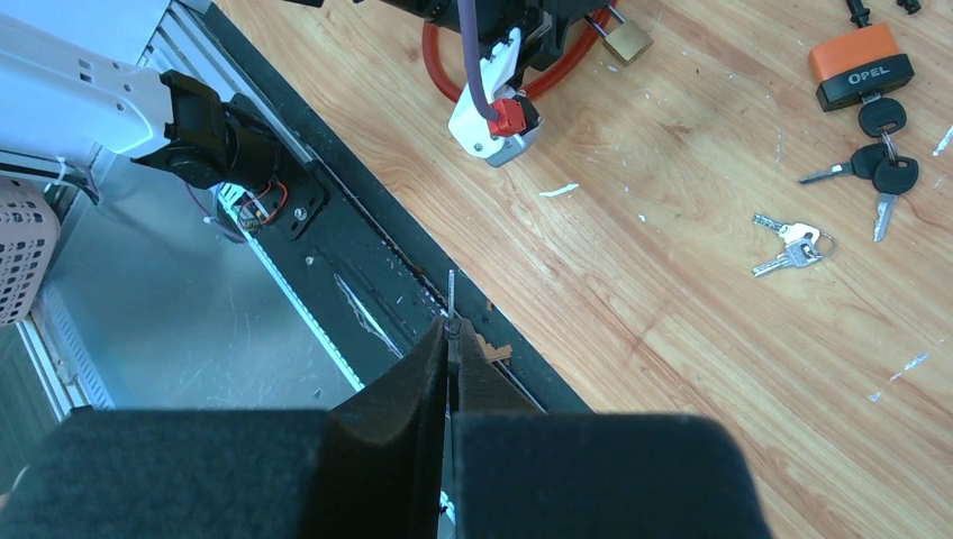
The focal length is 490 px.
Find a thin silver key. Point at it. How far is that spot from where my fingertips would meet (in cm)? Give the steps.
Where the fingertips would meet: at (452, 330), depth ≈ 14.9 cm
Thin silver key: at (888, 199), depth ≈ 30.9 cm
Forward = object depth - fingertip depth = 30.9 - 14.9 = 16.0 cm
Right of the fingertips ≈ 27.5 cm
Down from the fingertips ≈ -6.3 cm
Total distance = √(forward² + right² + down²) = √(16.0² + 27.5² + (-6.3)²) = 32.4 cm
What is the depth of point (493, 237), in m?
0.430
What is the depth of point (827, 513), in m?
0.317
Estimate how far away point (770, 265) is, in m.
0.337
